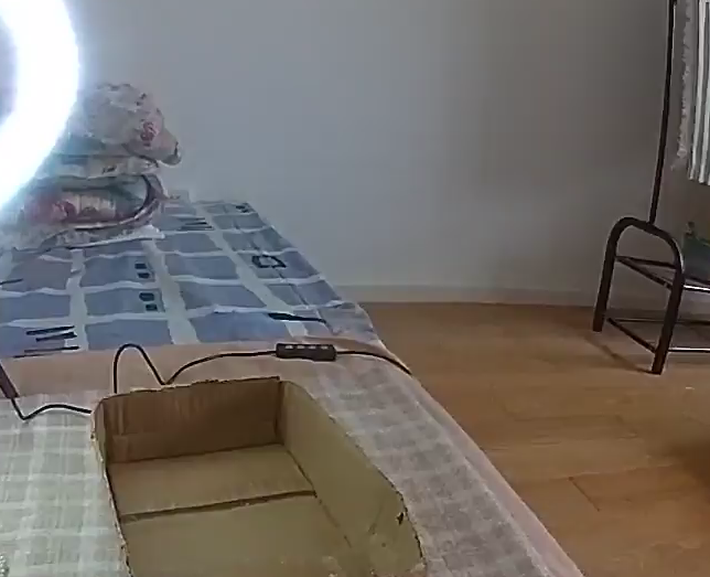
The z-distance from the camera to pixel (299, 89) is 6.0 feet.
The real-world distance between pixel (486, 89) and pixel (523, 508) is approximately 5.5 feet.
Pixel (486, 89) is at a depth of 6.6 feet.
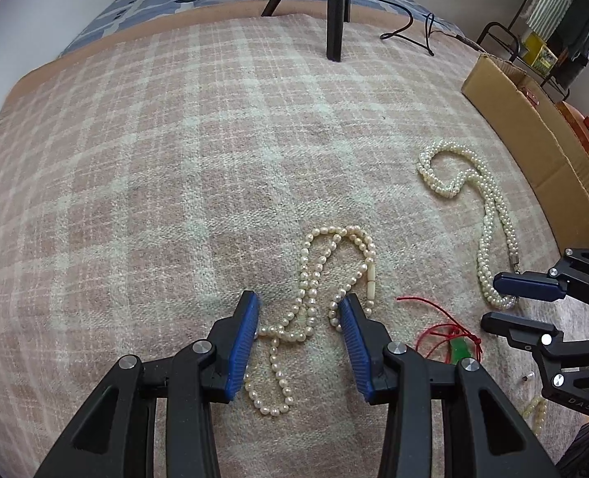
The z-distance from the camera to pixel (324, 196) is 0.5 feet.
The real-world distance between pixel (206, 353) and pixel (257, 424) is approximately 0.2 feet.
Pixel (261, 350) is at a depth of 0.4 feet.
